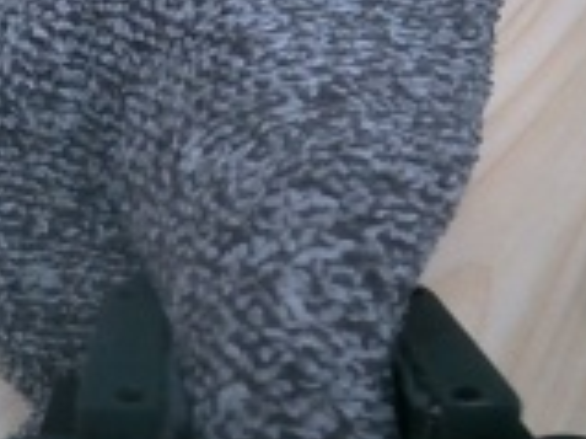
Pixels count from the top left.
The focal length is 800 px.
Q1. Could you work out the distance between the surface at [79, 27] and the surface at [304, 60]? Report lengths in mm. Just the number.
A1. 27

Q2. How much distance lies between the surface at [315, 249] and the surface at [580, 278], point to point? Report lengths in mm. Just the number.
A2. 136

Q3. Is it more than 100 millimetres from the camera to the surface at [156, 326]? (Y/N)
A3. N

